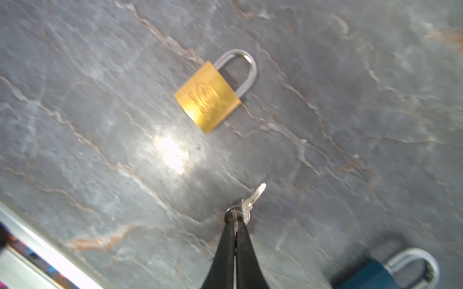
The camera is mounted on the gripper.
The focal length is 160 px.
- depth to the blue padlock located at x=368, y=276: 4.0 in
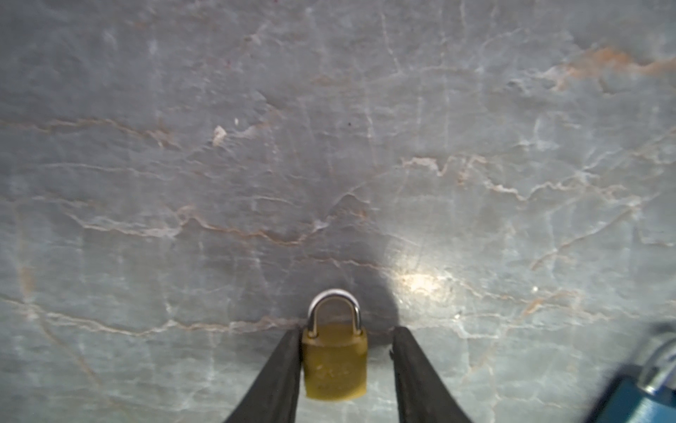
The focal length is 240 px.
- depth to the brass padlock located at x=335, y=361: 3.4 in
